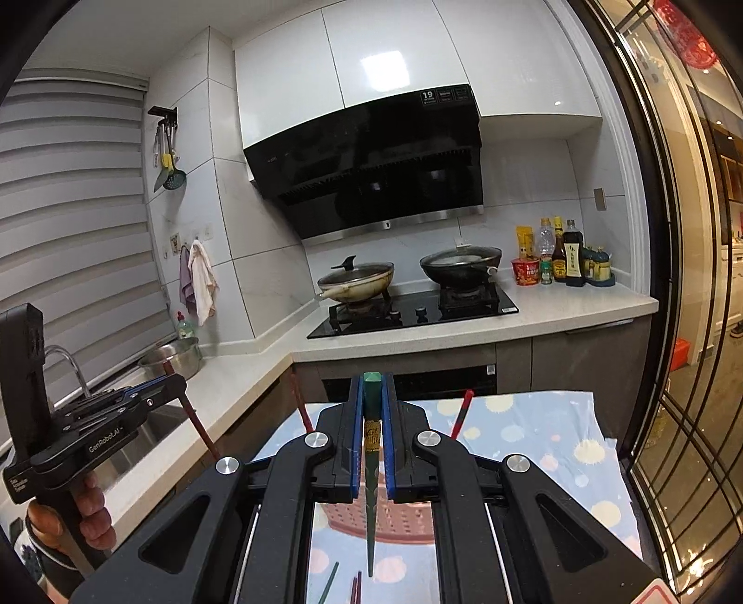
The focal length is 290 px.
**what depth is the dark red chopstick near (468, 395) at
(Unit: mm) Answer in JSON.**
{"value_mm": 297}

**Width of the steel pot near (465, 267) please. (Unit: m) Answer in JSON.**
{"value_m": 0.168}

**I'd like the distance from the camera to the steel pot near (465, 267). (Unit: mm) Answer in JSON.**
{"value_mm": 937}

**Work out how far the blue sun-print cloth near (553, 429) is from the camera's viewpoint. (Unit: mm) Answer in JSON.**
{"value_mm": 433}

